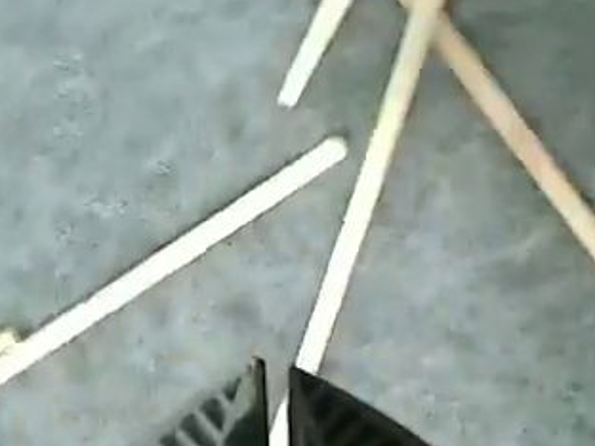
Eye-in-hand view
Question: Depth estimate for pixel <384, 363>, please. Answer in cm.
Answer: 19.9

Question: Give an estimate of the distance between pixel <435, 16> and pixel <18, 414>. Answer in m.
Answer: 0.138

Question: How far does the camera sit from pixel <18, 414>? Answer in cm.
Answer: 21.4

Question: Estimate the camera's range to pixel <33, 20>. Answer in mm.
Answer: 207

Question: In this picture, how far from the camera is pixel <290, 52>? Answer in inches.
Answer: 7.8

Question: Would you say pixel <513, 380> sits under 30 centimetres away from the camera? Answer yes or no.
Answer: Yes

